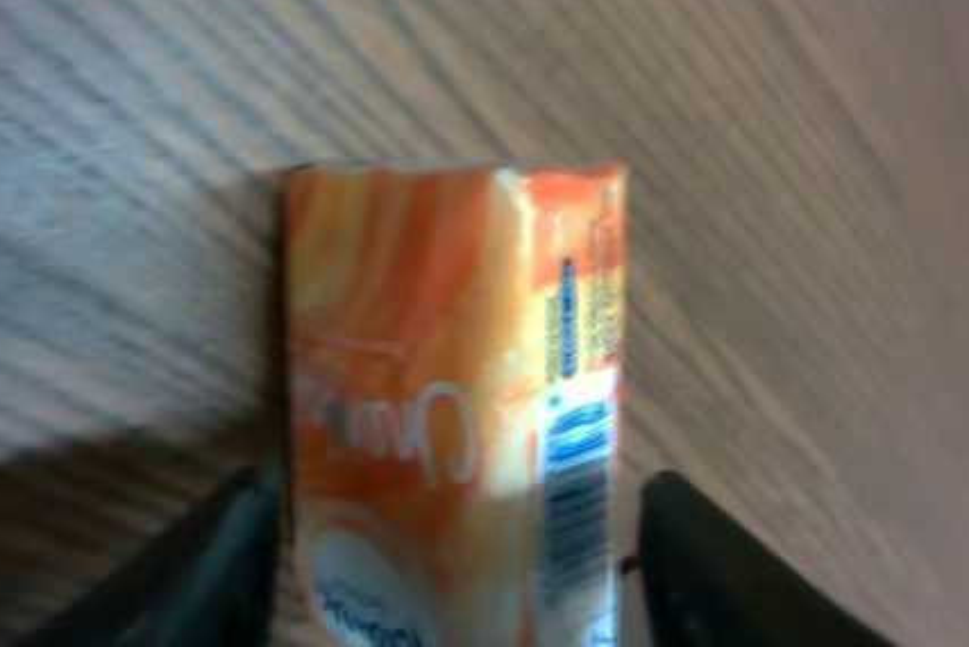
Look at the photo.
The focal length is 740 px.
Horizontal and vertical move so the jaws point at the small orange packet located at (454, 264)? Measure in cm.
left 0.1 centimetres, then up 3.3 centimetres

What's the z-distance of the small orange packet located at (454, 264) from the camera? Measure in cm.
approx. 8.6 centimetres

